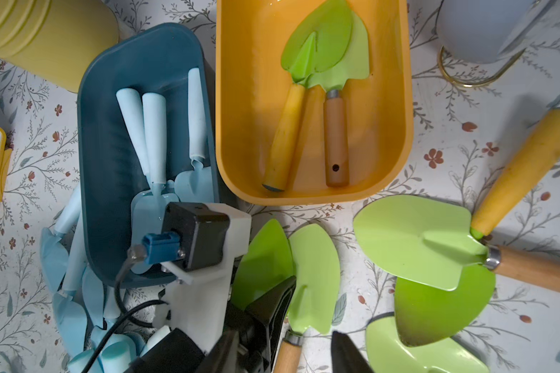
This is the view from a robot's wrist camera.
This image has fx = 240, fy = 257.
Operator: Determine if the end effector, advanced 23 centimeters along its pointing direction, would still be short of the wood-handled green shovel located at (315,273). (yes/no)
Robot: no
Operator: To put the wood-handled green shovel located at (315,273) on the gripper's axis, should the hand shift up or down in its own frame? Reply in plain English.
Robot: For pointing at the wood-handled green shovel located at (315,273), the required vertical shift in the gripper frame is down.
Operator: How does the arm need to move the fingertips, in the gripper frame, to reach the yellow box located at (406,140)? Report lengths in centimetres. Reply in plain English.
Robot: Travel 8.6 centimeters right, 5.2 centimeters up and 11.8 centimeters forward.
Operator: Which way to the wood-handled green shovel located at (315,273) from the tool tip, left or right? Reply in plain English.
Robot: Should be right.
